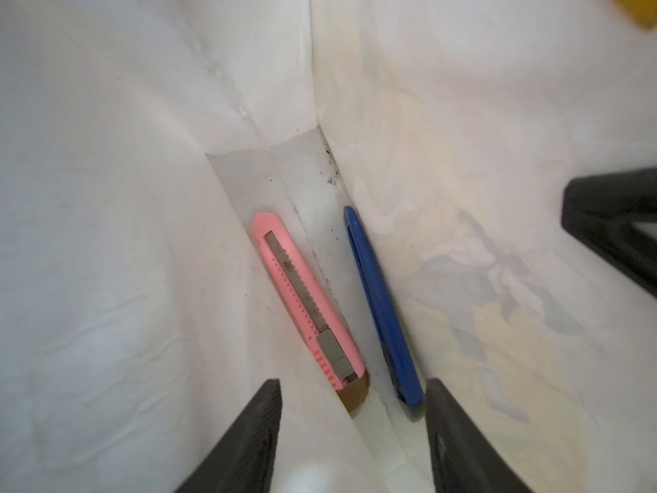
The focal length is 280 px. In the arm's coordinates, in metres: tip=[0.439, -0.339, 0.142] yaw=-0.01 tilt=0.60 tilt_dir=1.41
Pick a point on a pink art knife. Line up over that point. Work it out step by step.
Pink art knife: pixel (306, 298)
Where the gripper would land: (339, 330)
Offset right in the image ≈ -0.026 m
Offset up in the image ≈ 0.024 m
Image right, in the arm's axes = (cos(yaw), sin(yaw)) = (cos(-0.01), sin(-0.01)) = (1.000, -0.010)
Image up, in the arm's axes = (-sin(yaw), cos(yaw)) = (0.010, 1.000)
Move = offset right * image right + offset up * image up = -0.026 * (1.000, -0.010) + 0.024 * (0.010, 1.000) = (-0.026, 0.024) m
Target = tip + move = (0.439, -0.339) + (-0.026, 0.024) = (0.413, -0.315) m
Length of the move = sqrt((-0.026)^2 + 0.024^2) = 0.035 m
Lined up before the move (within 0.02 m)? 0.035 >= 0.02, so no
